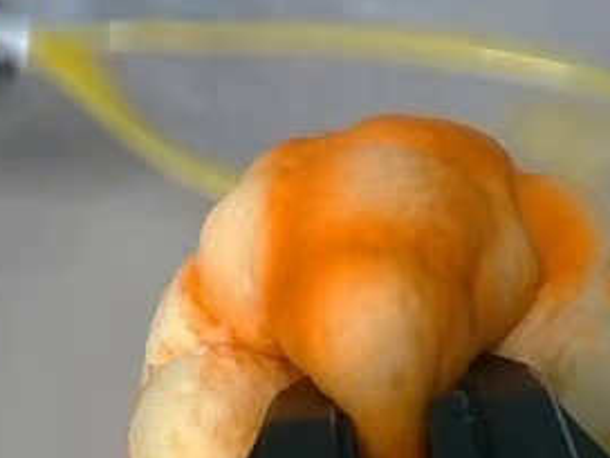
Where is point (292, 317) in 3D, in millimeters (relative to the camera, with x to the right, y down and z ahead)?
(-1, 9, 85)

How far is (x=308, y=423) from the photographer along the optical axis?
7.6 centimetres

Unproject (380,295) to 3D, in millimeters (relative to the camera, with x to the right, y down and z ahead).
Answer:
(7, 6, 78)

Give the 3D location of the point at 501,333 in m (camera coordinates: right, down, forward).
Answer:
(0.020, 0.011, 0.089)

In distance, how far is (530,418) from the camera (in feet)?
0.24

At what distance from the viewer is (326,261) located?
0.08 m

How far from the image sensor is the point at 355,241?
0.08 metres

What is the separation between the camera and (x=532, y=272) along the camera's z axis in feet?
0.30

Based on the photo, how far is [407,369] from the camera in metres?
0.08

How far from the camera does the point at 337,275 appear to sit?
8.1 cm

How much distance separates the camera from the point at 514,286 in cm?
9.0

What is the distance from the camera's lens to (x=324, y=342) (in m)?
0.08
